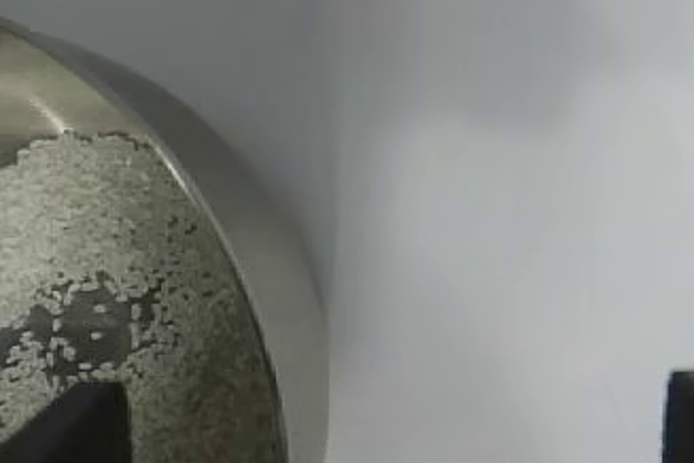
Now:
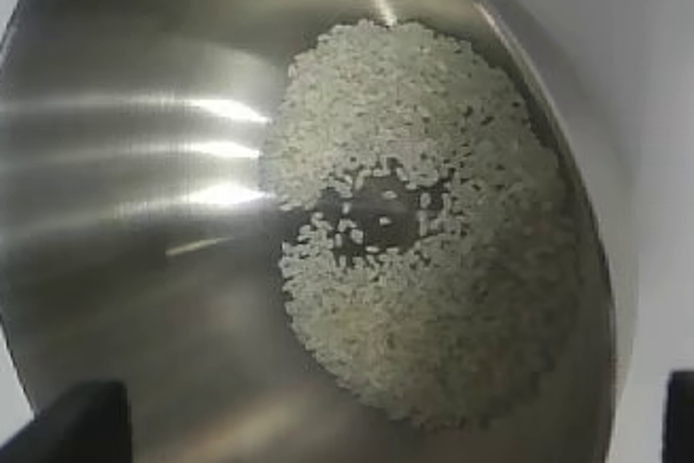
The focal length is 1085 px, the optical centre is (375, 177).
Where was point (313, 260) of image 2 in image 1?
[24, 382]
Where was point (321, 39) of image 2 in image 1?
[21, 154]
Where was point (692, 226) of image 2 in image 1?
[387, 322]
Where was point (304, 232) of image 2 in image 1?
[14, 353]
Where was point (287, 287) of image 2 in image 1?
out of view
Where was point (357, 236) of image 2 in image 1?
[69, 354]
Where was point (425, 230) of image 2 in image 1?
[137, 342]
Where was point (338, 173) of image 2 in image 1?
[46, 289]
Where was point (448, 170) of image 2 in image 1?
[157, 281]
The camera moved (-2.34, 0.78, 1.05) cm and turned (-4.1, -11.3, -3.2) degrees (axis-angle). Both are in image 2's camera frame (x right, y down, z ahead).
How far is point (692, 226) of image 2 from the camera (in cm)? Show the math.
Same point in image 1: (387, 322)
Lens distortion: small
Without the rotation = (387, 322) rotated by (4.1, 11.3, 3.2) degrees = (597, 252)
Parallax in x = 597 − 692 = -95 px
Pixels from centre = 597 − 375 = 222 px
Depth = (focal length × move right − pixels from centre × move ahead) / parallax = (1085 × (-2.34) − 222 × 1.05) / (-95) = (-2538.9 − 233.1) / (-95) = -2772 / (-95) = 29.2 cm
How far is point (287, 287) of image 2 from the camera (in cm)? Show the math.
Same point in image 1: out of view, so can't triangulate
Depth ≈ 36.3 cm
